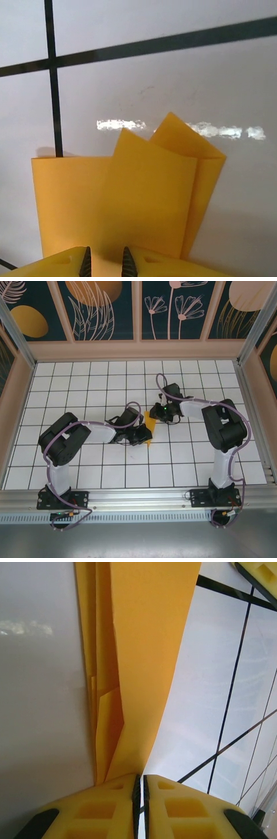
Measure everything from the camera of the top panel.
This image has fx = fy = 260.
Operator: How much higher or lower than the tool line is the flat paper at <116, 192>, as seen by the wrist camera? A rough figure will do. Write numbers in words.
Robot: up one inch
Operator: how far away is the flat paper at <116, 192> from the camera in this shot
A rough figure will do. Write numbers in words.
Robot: three inches
